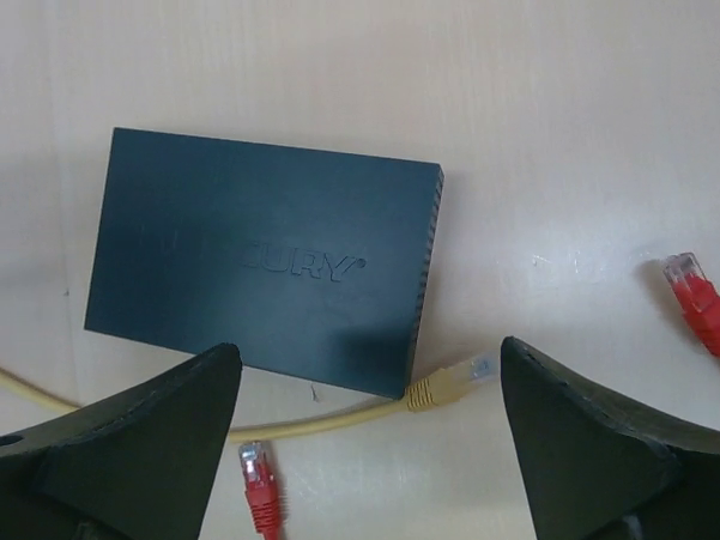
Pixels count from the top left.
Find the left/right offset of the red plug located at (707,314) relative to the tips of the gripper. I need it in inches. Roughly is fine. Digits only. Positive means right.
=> 5
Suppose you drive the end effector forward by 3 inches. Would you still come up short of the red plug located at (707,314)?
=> nope
